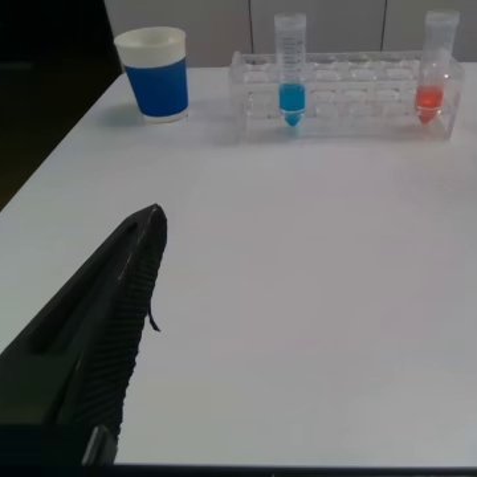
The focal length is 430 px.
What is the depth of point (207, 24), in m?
1.230
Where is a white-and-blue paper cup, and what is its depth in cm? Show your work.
Location: (153, 47)
Edge pixels: (149, 28), (153, 121)
Apparent size = √((153 − 149)² + (121 − 28)²) = 93 px
True size ≈ 10.6 cm
Distance from the camera = focal length × true size / apparent size = 430 × 10.6 / 93 = 49.0 cm
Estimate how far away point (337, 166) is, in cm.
42.8
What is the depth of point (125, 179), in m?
0.418
